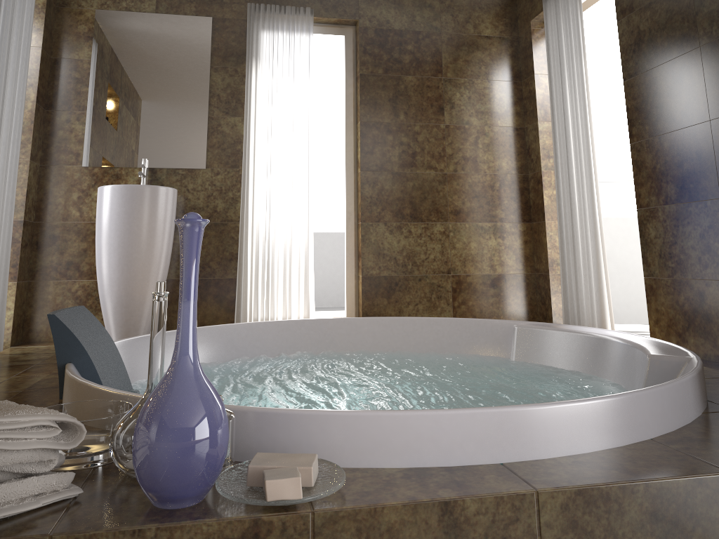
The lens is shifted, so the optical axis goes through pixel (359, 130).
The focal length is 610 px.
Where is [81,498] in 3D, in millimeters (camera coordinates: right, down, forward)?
(-404, 537, 883)

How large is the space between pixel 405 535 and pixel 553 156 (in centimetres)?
345

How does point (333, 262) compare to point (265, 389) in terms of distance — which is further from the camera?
point (333, 262)

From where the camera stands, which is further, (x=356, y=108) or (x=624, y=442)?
(x=356, y=108)

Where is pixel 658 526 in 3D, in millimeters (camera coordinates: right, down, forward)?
(454, 602, 923)

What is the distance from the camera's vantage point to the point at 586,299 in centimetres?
360

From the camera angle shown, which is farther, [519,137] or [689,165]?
[519,137]

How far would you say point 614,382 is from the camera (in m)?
1.90

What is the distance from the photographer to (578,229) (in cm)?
375

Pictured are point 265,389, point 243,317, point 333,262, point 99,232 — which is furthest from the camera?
point 333,262

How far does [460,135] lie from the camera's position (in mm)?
4451

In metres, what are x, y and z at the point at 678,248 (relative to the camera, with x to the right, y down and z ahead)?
(1.55, 0.58, 2.95)

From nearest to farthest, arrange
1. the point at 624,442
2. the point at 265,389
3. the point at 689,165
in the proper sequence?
the point at 624,442
the point at 265,389
the point at 689,165

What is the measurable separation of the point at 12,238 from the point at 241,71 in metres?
1.73

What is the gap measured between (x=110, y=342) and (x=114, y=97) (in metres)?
2.48

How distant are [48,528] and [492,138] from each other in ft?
13.1

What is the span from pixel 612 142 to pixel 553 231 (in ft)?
2.44

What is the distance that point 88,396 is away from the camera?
1274mm

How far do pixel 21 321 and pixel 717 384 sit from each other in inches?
141

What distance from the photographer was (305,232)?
403 centimetres

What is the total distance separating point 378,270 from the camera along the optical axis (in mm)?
4127

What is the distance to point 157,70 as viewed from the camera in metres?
4.10

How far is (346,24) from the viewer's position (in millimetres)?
4576
